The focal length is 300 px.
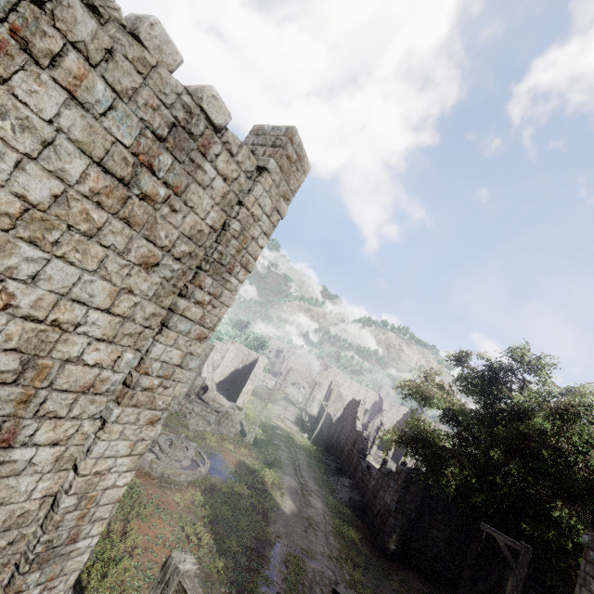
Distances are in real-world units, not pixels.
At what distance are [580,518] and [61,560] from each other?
17.3m

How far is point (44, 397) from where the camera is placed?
4699 millimetres

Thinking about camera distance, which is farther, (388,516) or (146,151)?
(388,516)

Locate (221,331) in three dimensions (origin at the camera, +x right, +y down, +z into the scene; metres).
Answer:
(-12.18, 5.60, 47.81)

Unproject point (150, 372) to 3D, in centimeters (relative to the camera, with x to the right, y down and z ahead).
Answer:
(-291, 151, 592)

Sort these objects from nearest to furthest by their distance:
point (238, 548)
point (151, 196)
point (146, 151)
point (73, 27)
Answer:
point (73, 27) < point (146, 151) < point (151, 196) < point (238, 548)

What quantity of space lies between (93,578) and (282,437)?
75.6 ft

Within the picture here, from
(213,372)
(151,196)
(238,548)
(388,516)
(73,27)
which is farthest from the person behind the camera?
(213,372)

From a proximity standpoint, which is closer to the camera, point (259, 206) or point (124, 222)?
point (124, 222)

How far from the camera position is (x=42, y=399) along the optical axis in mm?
4688

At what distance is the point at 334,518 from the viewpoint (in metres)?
18.3

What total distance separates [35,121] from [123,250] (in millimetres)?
1938

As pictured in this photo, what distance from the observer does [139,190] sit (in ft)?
15.9

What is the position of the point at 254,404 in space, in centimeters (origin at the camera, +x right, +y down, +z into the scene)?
(-545, 1384, 3834)

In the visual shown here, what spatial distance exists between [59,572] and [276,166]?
360 inches

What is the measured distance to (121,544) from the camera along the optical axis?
9117mm

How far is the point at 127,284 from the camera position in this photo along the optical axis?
5.22 metres

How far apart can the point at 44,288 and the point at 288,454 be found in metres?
25.3

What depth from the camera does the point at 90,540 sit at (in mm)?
5938

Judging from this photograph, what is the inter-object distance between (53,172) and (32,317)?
6.74 ft

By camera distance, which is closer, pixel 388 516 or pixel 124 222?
pixel 124 222

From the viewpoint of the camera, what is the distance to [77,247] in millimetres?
4402

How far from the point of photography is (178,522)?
448 inches
